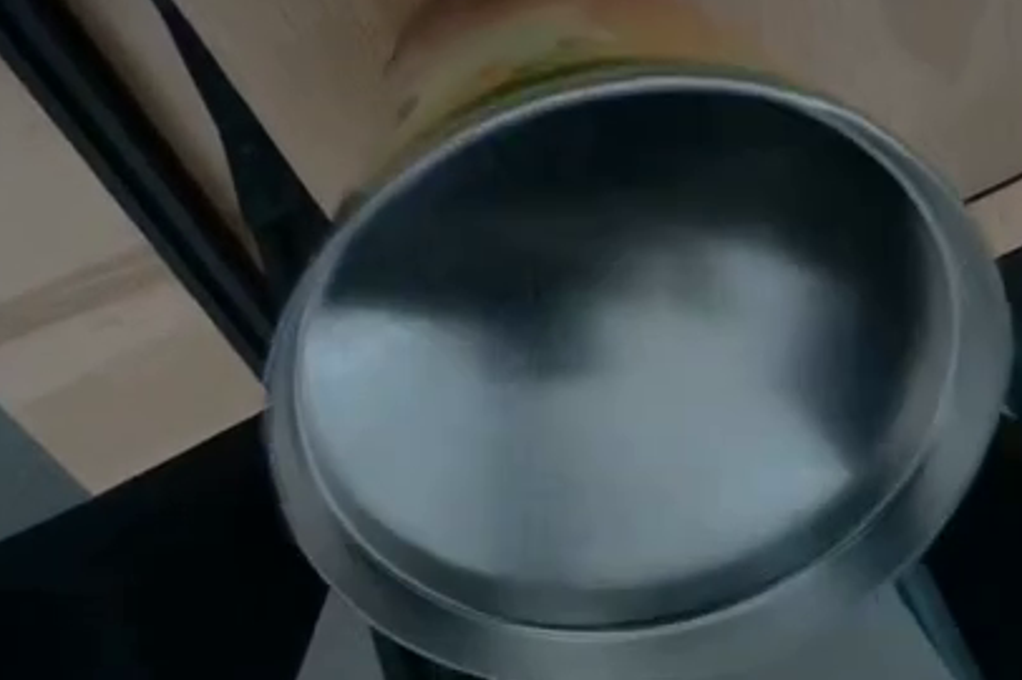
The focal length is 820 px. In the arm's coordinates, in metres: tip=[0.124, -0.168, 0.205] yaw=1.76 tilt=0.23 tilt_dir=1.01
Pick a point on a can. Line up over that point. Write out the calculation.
Can: pixel (633, 358)
Where the gripper would land: (637, 420)
Error right in the image ≈ -0.004 m
Error up in the image ≈ 0.019 m
Image right, in the arm's axes = (cos(yaw), sin(yaw)) = (cos(1.76), sin(1.76)) = (-0.188, 0.982)
Image up, in the arm's axes = (-sin(yaw), cos(yaw)) = (-0.982, -0.188)
Move = error right * image right + error up * image up = -0.004 * (-0.188, 0.982) + 0.019 * (-0.982, -0.188) = (-0.018, -0.007) m
New position = tip + move = (0.124, -0.168) + (-0.018, -0.007) = (0.106, -0.175) m
Length of the move = sqrt((-0.018)^2 + (-0.007)^2) = 0.019 m
Already lined up (within 0.02 m)? 0.019 < 0.02, so yes
